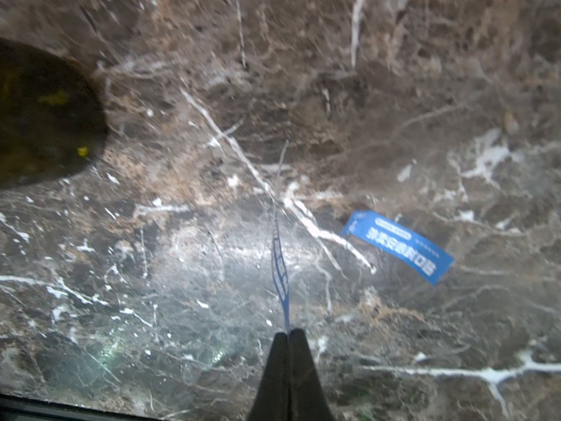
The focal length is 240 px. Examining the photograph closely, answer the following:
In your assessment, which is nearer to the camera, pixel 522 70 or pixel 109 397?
pixel 522 70

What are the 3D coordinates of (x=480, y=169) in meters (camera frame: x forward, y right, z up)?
(0.138, 0.122, 0.023)

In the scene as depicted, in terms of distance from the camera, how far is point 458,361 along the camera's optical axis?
18.0 cm

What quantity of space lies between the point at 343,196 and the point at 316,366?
141 millimetres

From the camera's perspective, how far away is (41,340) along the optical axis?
24.4cm

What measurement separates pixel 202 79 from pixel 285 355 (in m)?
0.149

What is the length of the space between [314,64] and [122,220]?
0.174 m

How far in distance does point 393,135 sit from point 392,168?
0.019 metres

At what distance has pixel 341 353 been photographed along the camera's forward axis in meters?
0.194

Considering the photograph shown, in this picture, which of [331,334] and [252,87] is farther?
[331,334]

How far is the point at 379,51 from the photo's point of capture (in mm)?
129

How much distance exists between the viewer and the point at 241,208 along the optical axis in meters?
0.170

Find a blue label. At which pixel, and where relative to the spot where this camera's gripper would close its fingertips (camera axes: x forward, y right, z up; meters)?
(396, 246), offset (0.065, 0.076, 0.027)

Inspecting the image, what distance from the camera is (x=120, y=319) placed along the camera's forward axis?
0.219m

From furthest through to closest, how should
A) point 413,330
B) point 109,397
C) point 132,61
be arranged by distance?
point 109,397
point 413,330
point 132,61

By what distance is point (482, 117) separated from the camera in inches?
5.14

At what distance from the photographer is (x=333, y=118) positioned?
0.470ft

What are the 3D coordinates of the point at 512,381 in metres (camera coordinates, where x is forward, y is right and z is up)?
(0.178, 0.182, -0.125)
